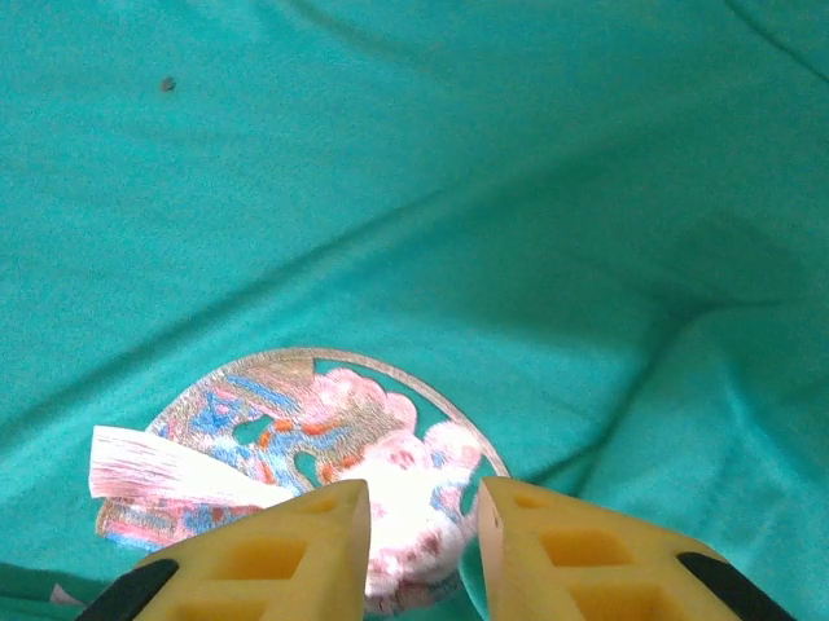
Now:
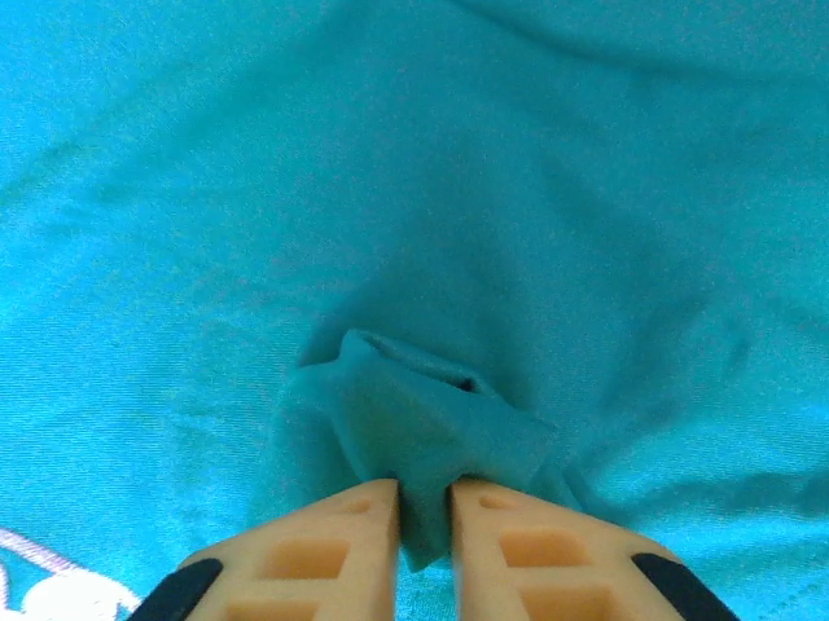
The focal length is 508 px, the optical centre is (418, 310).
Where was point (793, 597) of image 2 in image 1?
out of view
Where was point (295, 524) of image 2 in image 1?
on the gripper
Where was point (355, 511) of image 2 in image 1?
on the gripper
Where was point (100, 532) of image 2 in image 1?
[484, 400]
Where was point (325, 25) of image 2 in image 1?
[732, 90]
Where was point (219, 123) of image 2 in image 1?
[642, 141]
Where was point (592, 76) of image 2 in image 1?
out of view
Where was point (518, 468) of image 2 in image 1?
moved
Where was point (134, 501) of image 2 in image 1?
[514, 384]
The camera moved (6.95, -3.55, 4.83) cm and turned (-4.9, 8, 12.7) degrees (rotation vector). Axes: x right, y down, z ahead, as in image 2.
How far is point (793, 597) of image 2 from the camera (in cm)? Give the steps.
In image 1: out of view, so can't triangulate
Depth: about 10.6 cm
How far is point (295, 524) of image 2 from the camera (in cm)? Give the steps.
In image 1: it moves with the camera, so can't triangulate
Depth: about 7.3 cm
